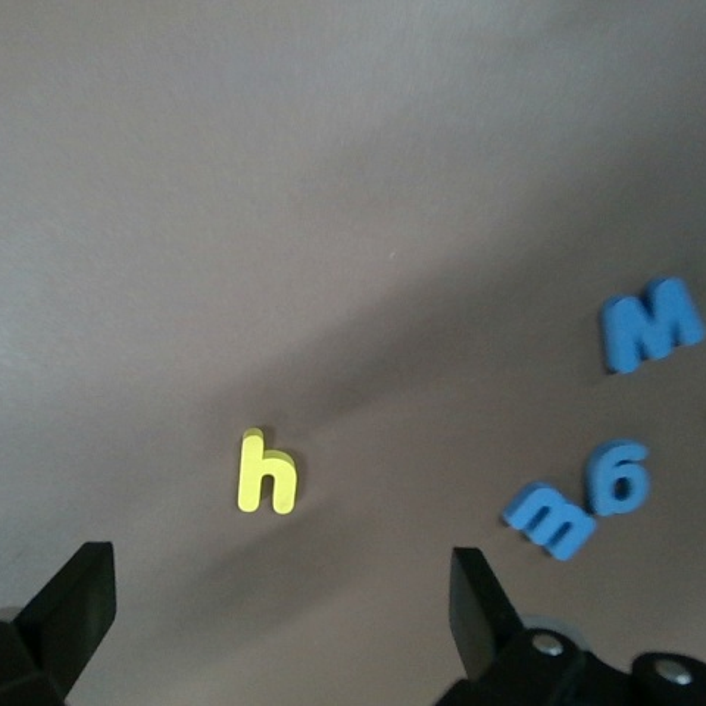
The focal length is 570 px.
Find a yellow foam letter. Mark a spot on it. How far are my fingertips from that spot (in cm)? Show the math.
Where the fingertips would meet: at (283, 574), depth ~ 16.4 cm
Yellow foam letter: at (258, 462), depth ~ 23.2 cm
Ahead = object depth - fingertip depth = 23.2 - 16.4 = 6.8 cm
Right of the fingertips ~ -1.5 cm
Down from the fingertips ~ -2.0 cm
Total distance = sqrt(ahead**2 + right**2 + down**2) = sqrt(6.8**2 + (-1.5)**2 + (-2.0)**2) = 7.2 cm
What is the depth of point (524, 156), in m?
0.22
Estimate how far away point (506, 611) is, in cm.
11.8
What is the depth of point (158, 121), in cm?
20.7
